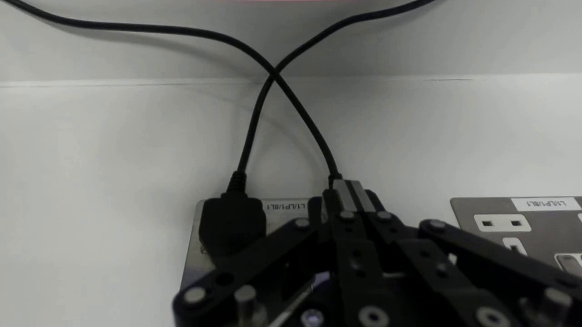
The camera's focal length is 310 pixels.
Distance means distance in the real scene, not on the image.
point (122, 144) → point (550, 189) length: 0.380 m
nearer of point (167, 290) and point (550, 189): Point (167, 290)
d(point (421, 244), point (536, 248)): 0.188 m
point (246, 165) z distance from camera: 0.263 m
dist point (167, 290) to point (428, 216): 0.201 m
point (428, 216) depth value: 0.245 m
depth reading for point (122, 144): 0.299 m
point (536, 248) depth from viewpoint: 0.225 m
